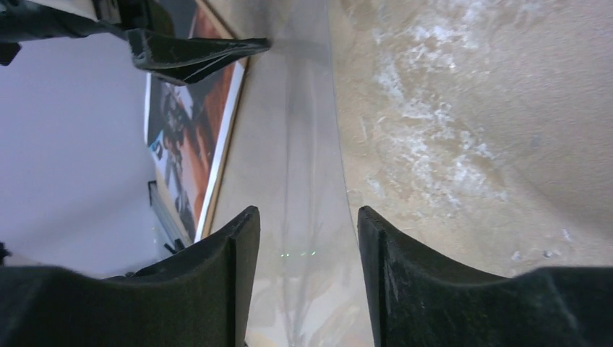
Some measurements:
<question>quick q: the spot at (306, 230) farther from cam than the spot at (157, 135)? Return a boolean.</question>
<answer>False</answer>
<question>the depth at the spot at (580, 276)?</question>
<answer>Looking through the camera, the spot at (580, 276) is about 1.3 in away.</answer>
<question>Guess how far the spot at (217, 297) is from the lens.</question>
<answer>The depth at the spot at (217, 297) is 3.0 in.</answer>
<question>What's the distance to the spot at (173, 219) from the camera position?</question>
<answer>Measured from the camera, the spot at (173, 219) is 26.2 in away.</answer>
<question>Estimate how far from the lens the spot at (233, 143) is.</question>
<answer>In camera coordinates, the spot at (233, 143) has a depth of 14.7 in.</answer>
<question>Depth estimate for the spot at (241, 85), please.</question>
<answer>Along the camera's viewing axis, the spot at (241, 85) is 12.9 in out.</answer>
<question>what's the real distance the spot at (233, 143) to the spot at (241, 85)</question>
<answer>The vector from the spot at (233, 143) to the spot at (241, 85) has a length of 3.0 in.</answer>
